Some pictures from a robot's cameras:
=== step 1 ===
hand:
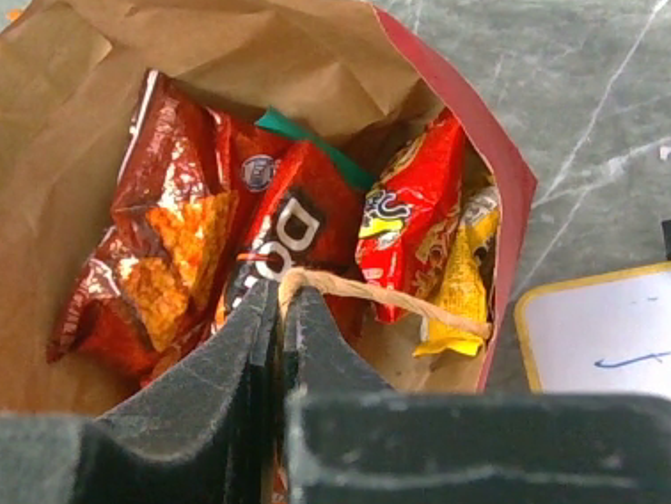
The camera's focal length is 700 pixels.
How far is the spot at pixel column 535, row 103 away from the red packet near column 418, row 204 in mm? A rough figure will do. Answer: 151
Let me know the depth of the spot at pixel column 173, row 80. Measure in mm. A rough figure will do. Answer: 393
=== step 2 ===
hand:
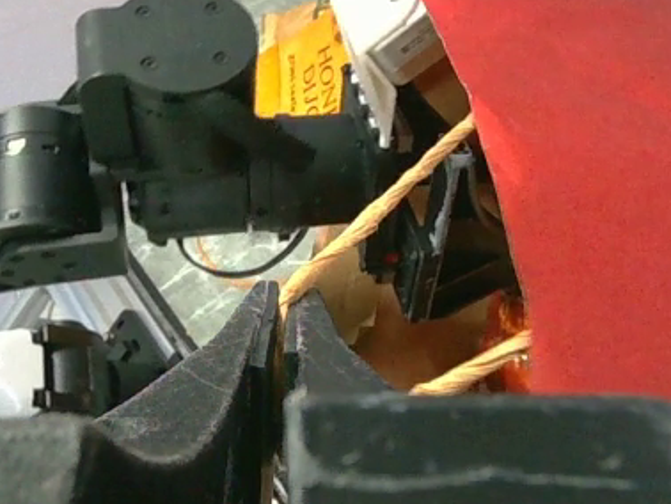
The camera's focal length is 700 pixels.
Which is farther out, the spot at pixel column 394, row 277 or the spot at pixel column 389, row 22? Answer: spot at pixel column 394, row 277
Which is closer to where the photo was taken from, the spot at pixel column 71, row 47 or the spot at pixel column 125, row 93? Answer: spot at pixel column 125, row 93
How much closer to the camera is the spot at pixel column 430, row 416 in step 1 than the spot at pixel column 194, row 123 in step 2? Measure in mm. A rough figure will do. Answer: 219
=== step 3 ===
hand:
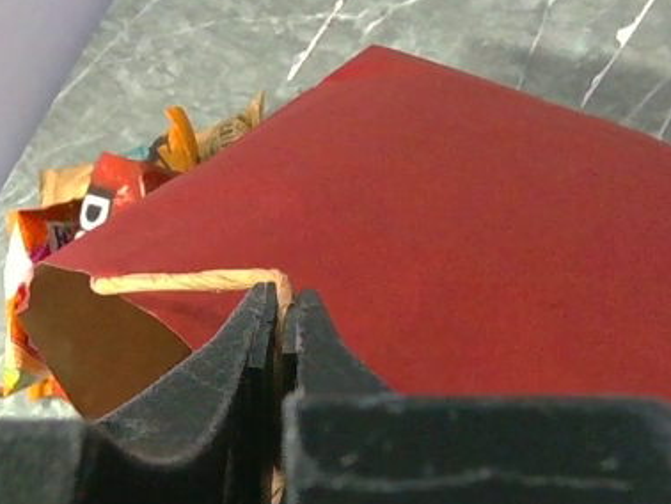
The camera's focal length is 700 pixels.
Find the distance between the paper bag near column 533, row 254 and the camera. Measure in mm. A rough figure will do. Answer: 235
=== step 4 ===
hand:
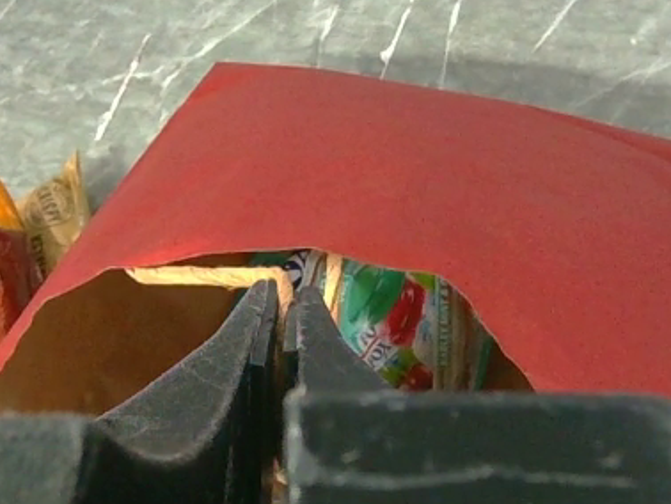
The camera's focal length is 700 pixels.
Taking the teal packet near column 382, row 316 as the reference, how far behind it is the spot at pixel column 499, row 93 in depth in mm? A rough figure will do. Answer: 66
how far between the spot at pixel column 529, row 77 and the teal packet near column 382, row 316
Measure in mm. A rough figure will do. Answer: 205
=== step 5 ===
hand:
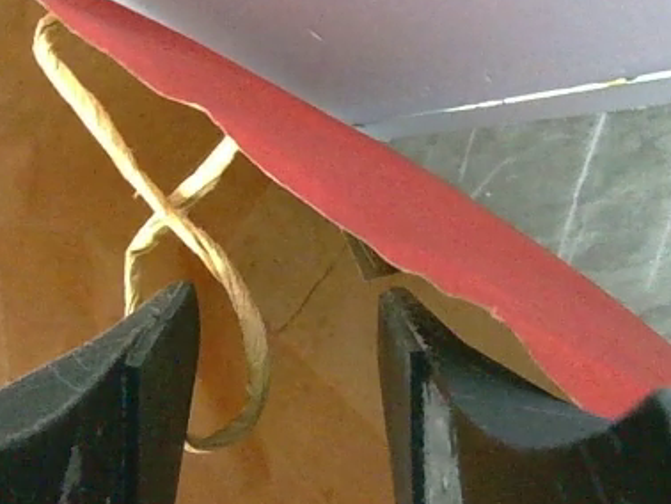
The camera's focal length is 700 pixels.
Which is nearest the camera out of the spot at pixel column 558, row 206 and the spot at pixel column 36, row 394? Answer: spot at pixel column 36, row 394
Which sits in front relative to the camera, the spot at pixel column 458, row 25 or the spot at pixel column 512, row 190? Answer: spot at pixel column 458, row 25
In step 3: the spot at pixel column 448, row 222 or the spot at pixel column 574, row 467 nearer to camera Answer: spot at pixel column 574, row 467
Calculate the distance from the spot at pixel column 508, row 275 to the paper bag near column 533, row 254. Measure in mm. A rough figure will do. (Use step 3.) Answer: 15
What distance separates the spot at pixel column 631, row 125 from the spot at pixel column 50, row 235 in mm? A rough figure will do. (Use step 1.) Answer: 379
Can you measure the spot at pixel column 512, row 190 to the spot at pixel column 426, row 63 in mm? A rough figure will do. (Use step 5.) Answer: 82
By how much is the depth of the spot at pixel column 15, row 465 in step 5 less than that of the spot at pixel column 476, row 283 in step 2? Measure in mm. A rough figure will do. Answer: 293
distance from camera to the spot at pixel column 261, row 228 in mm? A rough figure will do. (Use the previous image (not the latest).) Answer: 255
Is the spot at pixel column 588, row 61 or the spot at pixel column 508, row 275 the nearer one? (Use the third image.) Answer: spot at pixel column 508, row 275
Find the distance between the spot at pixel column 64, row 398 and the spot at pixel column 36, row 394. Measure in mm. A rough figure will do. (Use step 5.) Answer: 4
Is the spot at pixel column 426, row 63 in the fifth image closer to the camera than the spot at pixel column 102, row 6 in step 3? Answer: Yes
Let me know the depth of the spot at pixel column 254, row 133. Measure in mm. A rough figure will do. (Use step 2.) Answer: 282
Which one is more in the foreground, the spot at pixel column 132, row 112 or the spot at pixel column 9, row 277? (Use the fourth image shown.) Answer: spot at pixel column 9, row 277
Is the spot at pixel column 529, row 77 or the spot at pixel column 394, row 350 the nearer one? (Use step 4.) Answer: spot at pixel column 394, row 350
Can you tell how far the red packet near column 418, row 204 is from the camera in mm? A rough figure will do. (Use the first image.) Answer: 394
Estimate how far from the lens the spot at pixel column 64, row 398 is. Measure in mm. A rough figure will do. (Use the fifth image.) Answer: 82
